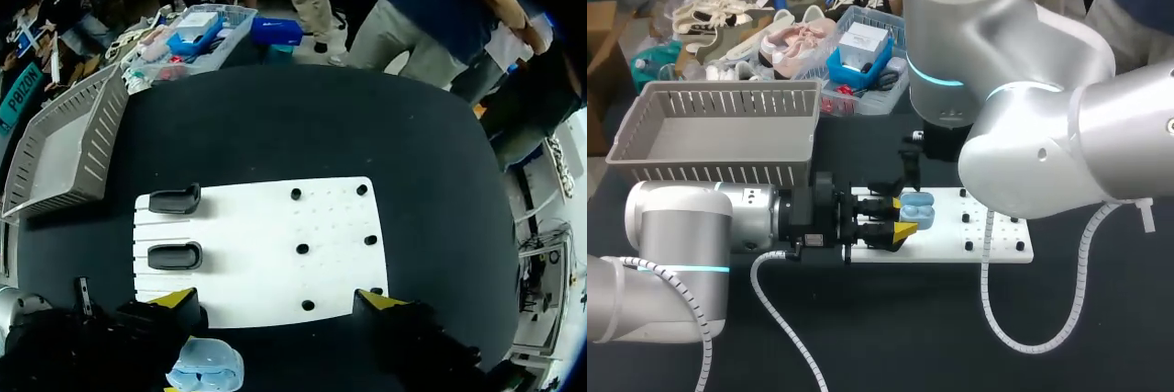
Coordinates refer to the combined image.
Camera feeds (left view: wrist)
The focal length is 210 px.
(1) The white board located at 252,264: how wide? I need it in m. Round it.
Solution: 0.16
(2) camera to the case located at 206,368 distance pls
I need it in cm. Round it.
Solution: 9
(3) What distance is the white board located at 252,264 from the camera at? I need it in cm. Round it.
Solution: 22
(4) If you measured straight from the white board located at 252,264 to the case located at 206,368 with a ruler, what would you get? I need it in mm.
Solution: 131
